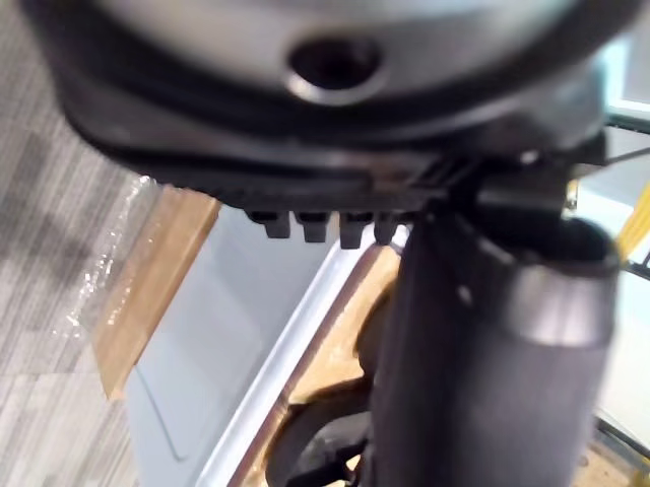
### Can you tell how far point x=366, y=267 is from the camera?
It's roughly 338 mm from the lens.

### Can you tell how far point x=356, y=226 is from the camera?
It's roughly 108 mm from the lens.

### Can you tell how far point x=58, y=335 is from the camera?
It's roughly 654 mm from the lens.

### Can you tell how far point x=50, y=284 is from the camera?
It's roughly 595 mm from the lens.

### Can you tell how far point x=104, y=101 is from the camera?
It's roughly 43 mm from the lens.

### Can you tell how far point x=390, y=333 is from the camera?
It's roughly 67 mm from the lens.

